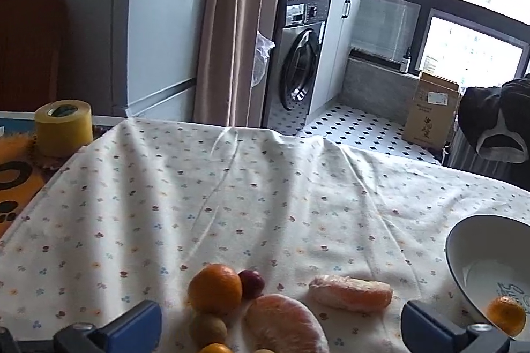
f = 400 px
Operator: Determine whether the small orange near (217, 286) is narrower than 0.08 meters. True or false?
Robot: true
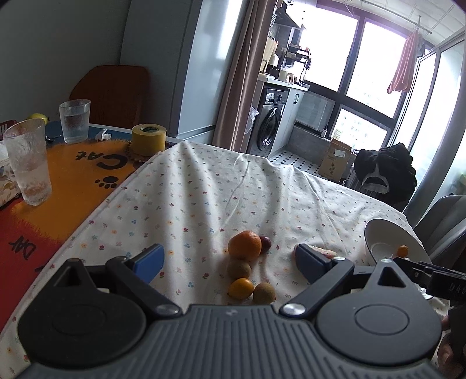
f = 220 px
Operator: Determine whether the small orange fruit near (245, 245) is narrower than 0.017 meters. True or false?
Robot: false
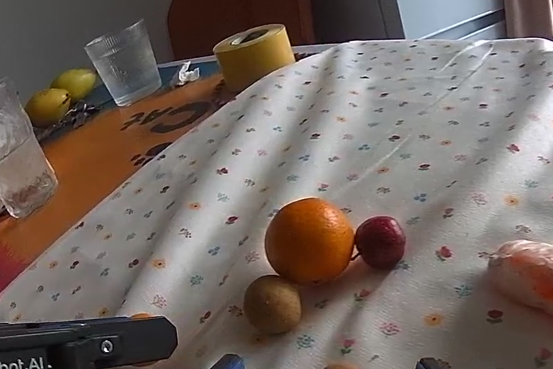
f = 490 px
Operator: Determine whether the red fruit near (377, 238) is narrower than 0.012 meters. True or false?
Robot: false
